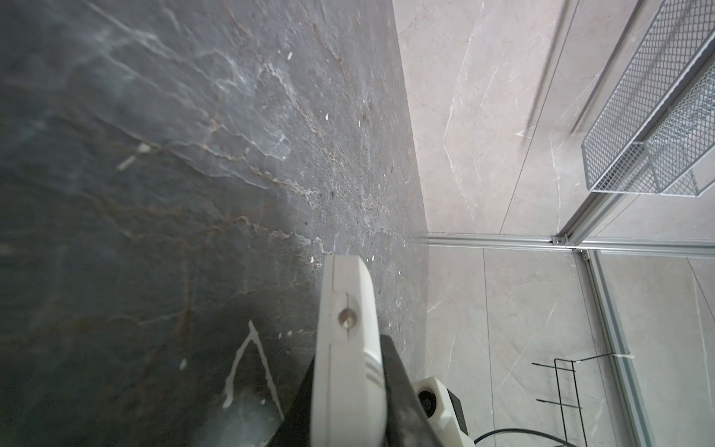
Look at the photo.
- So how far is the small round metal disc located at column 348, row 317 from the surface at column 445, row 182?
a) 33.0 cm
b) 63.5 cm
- b
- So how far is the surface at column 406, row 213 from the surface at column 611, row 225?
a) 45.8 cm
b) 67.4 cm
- b
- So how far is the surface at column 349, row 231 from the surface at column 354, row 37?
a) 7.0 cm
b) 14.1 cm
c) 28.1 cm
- b
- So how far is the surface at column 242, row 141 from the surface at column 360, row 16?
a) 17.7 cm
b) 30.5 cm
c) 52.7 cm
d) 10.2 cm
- a
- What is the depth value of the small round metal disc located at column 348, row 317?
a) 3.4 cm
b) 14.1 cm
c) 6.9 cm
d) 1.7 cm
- c
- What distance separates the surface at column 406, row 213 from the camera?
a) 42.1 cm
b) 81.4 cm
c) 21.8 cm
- a
